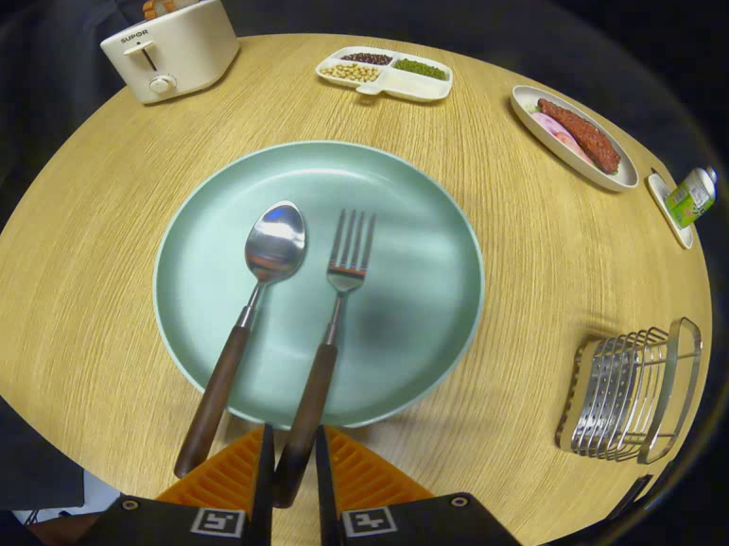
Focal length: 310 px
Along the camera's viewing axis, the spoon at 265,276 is 19.4 centimeters out.
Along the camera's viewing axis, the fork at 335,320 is 18.5 centimeters out.
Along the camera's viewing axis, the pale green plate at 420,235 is 21.4 centimeters out.
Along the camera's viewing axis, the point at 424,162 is 26.2 centimeters out.
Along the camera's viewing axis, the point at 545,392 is 18.6 centimeters out.
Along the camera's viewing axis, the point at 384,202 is 22.4 centimeters out.
